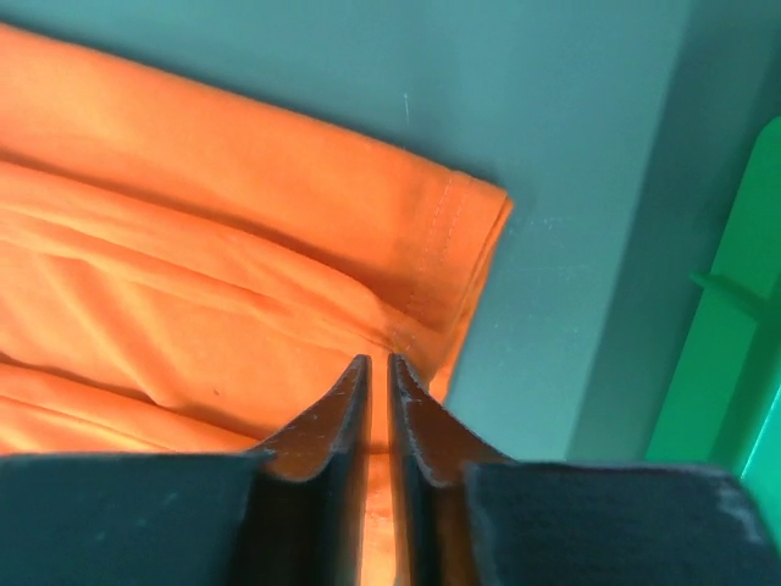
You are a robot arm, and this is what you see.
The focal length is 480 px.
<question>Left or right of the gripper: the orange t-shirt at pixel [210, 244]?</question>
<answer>That's left.</answer>
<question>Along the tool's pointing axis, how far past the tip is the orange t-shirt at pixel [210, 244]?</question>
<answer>Close to 37 millimeters.</answer>
